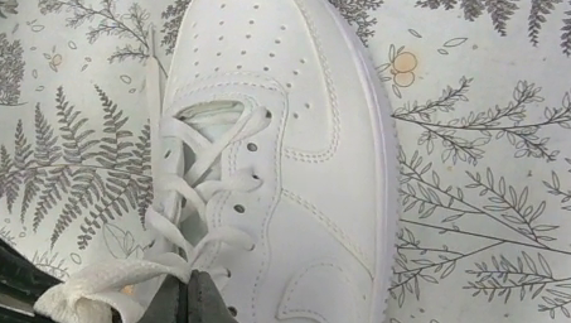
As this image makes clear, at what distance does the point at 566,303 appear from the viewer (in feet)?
0.74

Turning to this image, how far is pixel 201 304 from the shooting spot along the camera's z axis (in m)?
0.11

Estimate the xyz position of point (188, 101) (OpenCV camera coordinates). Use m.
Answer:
(-0.038, -0.023, 0.214)

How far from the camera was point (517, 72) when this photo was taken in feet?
0.83

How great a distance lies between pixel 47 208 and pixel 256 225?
0.18m

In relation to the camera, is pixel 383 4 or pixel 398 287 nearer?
pixel 398 287

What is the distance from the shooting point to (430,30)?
268 millimetres

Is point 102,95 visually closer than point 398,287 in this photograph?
No

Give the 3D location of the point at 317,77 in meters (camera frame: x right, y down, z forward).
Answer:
(0.011, -0.033, 0.226)

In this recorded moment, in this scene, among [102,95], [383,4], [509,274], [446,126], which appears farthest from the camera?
[102,95]

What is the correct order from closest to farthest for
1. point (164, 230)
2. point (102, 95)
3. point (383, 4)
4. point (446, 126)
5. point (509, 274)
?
point (164, 230)
point (509, 274)
point (446, 126)
point (383, 4)
point (102, 95)

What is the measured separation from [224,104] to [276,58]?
28 millimetres

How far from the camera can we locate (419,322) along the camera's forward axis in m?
0.24

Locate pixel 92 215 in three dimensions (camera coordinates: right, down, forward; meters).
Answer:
(-0.112, 0.031, 0.304)

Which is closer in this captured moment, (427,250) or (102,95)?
(427,250)

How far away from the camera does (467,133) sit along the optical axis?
252 mm

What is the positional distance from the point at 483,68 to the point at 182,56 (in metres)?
0.13

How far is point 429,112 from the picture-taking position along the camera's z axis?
25.9 cm

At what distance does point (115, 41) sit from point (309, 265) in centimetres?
20.4

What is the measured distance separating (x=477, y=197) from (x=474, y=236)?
0.65 inches

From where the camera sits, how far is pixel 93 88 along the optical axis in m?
0.32

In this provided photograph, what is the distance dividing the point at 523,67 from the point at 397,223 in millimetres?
82

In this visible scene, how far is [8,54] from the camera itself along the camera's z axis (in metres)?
0.35
